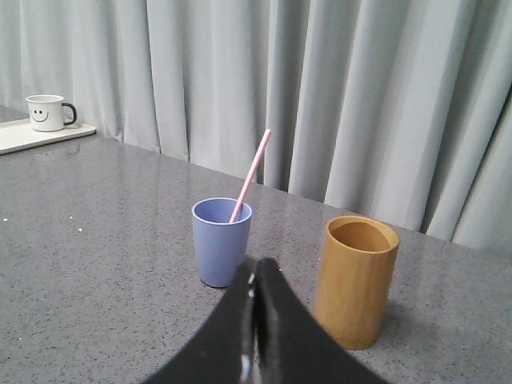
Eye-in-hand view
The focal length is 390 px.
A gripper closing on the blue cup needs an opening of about seven centimetres.
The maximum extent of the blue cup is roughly twelve centimetres.
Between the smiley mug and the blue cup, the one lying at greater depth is the smiley mug.
